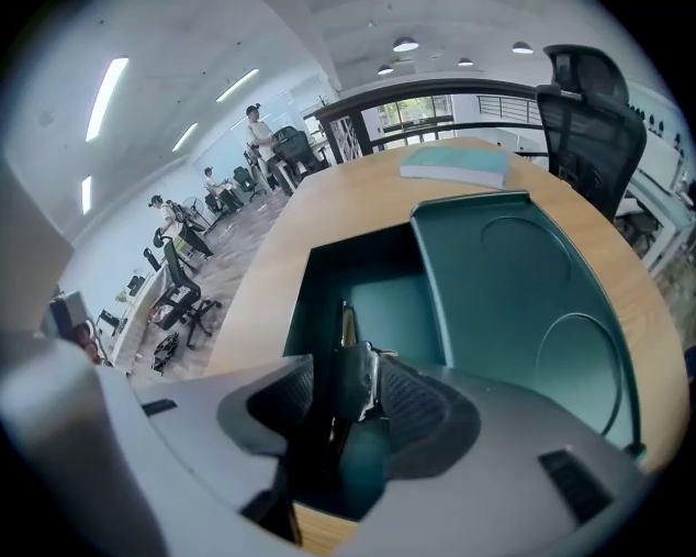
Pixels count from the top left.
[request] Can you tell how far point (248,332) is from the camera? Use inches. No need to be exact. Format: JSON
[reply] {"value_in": 9}
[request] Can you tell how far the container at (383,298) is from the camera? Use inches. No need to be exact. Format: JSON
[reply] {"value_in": 7}
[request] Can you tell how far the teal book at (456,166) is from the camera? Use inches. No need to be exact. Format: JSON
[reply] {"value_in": 11}
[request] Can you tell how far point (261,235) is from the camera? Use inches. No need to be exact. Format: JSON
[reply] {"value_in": 98}
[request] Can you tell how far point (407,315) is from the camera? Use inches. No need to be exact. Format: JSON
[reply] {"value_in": 6}
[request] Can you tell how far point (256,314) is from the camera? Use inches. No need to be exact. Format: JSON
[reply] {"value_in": 10}
